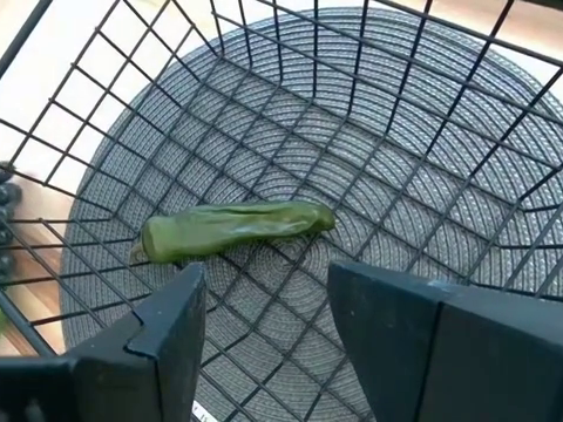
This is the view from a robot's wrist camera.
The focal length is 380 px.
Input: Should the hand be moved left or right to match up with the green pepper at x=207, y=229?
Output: Left.
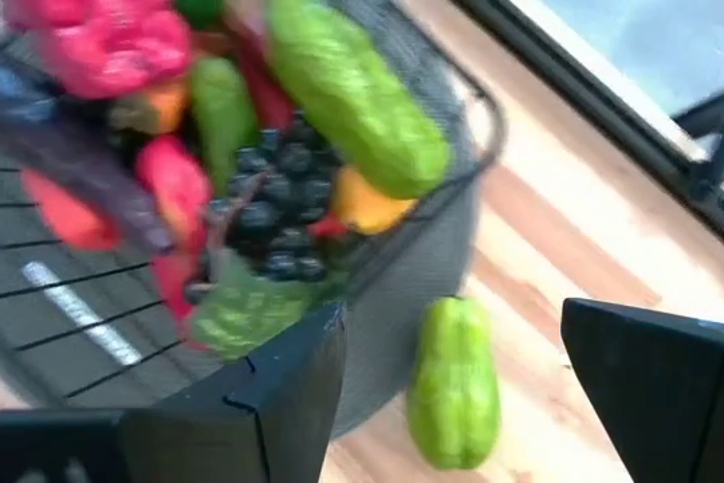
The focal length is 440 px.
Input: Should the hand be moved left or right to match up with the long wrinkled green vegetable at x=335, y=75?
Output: Left.
